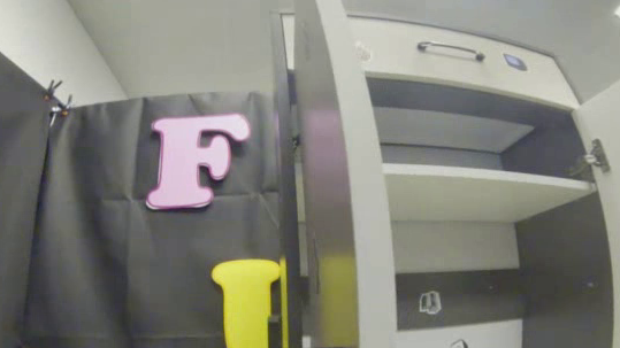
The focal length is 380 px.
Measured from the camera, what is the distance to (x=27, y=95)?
0.905 feet

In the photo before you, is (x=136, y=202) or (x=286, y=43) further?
(x=136, y=202)

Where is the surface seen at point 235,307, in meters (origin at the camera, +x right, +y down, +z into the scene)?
(-0.056, 0.114, 0.257)

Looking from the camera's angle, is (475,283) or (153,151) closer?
(475,283)

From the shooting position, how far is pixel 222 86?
817mm

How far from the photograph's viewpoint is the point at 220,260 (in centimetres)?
27.3

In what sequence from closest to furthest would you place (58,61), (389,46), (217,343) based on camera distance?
(389,46)
(217,343)
(58,61)

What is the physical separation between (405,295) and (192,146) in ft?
0.74

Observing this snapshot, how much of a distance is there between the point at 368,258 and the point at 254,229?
212 mm

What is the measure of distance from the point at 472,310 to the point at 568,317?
0.225 feet

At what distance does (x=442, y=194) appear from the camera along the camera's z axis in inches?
7.02

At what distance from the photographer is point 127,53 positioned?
2.145ft

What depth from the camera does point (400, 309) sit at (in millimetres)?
205

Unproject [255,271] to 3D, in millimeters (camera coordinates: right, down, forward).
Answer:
(-42, 85, 272)

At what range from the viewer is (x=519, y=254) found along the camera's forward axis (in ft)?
0.76

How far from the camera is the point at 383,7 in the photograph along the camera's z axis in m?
0.59

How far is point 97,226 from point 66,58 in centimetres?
43.1

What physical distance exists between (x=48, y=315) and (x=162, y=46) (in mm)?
617

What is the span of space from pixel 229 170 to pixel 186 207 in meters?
0.05

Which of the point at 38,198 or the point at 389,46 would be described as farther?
the point at 38,198

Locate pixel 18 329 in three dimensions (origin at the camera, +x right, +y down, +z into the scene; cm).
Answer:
(-22.2, 11.9, 19.1)

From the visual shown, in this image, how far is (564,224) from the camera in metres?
0.19

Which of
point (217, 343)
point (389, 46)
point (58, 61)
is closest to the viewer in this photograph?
point (389, 46)
